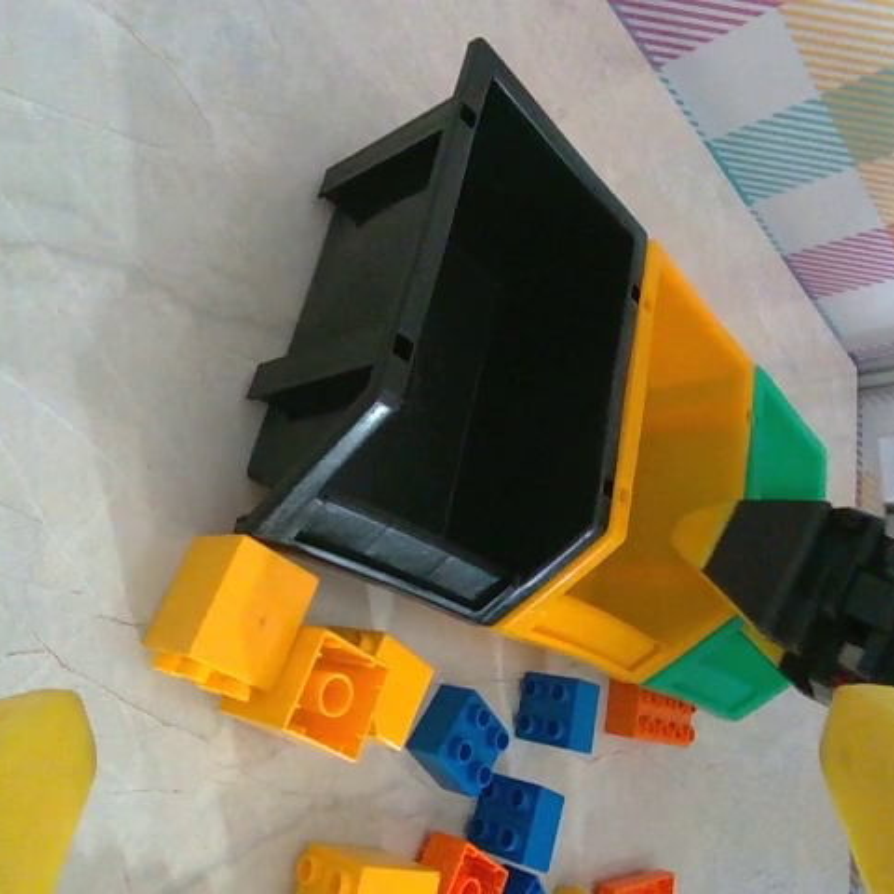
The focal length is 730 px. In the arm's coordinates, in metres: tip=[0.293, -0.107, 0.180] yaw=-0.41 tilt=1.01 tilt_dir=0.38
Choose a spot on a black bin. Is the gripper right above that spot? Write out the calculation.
Black bin: pixel (498, 373)
Where the gripper would land: (14, 655)
Error right in the image ≈ 0.185 m
Error up in the image ≈ 0.116 m
Image right, in the arm's axes = (cos(yaw), sin(yaw)) = (cos(-0.41), sin(-0.41)) = (0.917, -0.399)
Image up, in the arm's axes = (-sin(yaw), cos(yaw)) = (0.399, 0.917)
Move = error right × image right + error up × image up = 0.185 × (0.917, -0.399) + 0.116 × (0.399, 0.917) = (0.216, 0.033) m
Target = tip + move = (0.293, -0.107) + (0.216, 0.033) = (0.509, -0.074) m
Length of the move = √(0.216² + 0.033²) = 0.219 m
Lined up (within 0.02 m)? 0.219 ≥ 0.02, so no
